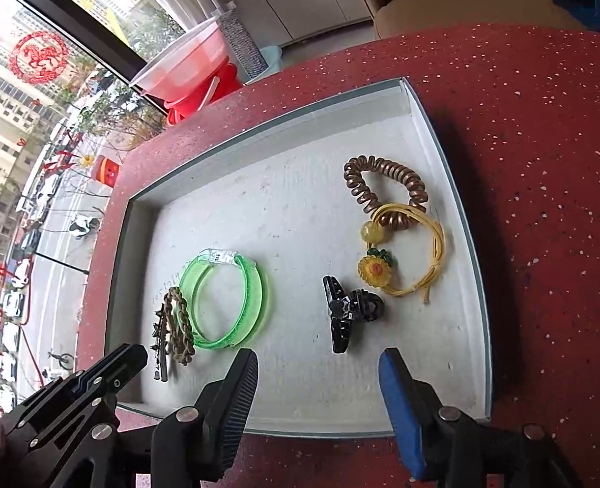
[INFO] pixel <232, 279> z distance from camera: 0.219 metres
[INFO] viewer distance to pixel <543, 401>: 0.102 metres
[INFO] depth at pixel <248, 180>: 0.254 metres
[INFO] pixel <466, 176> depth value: 0.170 metres
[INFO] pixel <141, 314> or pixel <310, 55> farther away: pixel <310, 55>
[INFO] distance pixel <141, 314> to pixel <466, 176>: 0.298 metres
